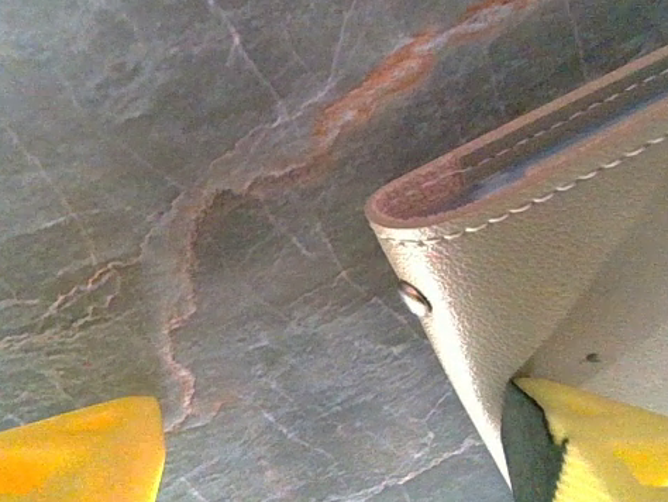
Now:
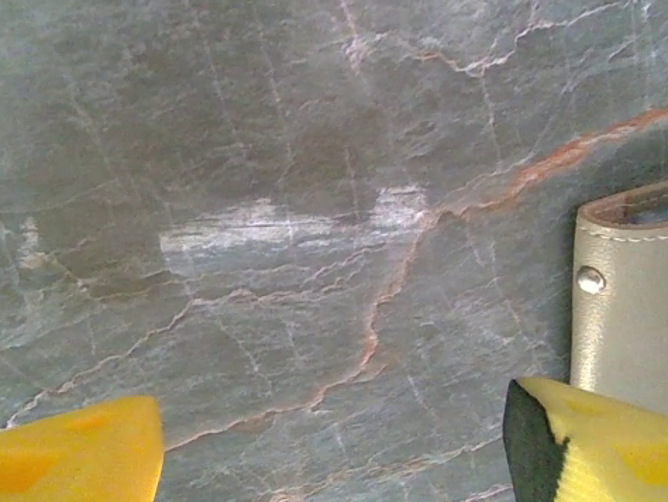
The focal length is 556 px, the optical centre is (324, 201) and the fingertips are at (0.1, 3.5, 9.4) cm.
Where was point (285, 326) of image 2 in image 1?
[44, 376]
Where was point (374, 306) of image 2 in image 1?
[165, 335]
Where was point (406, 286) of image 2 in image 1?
[203, 303]
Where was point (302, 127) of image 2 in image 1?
out of view
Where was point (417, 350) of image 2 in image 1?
[261, 379]
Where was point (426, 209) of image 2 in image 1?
[184, 193]
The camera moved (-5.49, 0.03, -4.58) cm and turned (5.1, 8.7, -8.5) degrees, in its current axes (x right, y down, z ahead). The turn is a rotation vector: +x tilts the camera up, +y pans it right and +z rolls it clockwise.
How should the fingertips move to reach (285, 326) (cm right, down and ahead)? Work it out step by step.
In image 1: (44, 376)
Lens distortion: small
Without the rotation = (44, 376) rotated by (-5.1, -8.7, 8.5) degrees = (-114, 396)
Shift in x = -114 - 285 = -399 px
Pixels from centre = -114 - 324 = -438 px
Depth = (focal length * move right - pixels from centre * move ahead) / shift = (556 * (-5.49) - (-438) * (-4.58)) / (-399) = (-3052.44 - 2006.04) / (-399) = -5058.48 / (-399) = 12.7 cm
Right of the camera = (x - centre x) * depth / focal length = (285 - 324) * 12.7 / 556 = -0.9 cm
Down from the camera = (y - centre y) * depth / focal length = (326 - 201) * 12.7 / 556 = 2.9 cm
Offset = (right, down, depth) - fingertips = (-0.9, 2.9, 12.7) - (0.1, 3.5, 9.4) = (-1.0, -0.6, 3.3) cm
Between the fingers? no
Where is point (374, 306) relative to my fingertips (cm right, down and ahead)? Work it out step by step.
In image 1: (165, 335)
Lens distortion: small
Without the rotation = (165, 335) rotated by (-5.1, -8.7, 8.5) degrees = (40, 365)
Shift in x = 40 - 374 = -334 px
Pixels from centre = 40 - 324 = -284 px
Depth = (focal length * move right - pixels from centre * move ahead) / shift = (556 * (-5.49) - (-284) * (-4.58)) / (-334) = (-3052.44 - 1300.72) / (-334) = -4353.16 / (-334) = 13.0 cm
Right of the camera = (x - centre x) * depth / focal length = (374 - 324) * 13.0 / 556 = 1.2 cm
Down from the camera = (y - centre y) * depth / focal length = (306 - 201) * 13.0 / 556 = 2.5 cm
Offset = (right, down, depth) - fingertips = (1.2, 2.5, 13.0) - (0.1, 3.5, 9.4) = (1.1, -1.0, 3.6) cm
Between the fingers? no
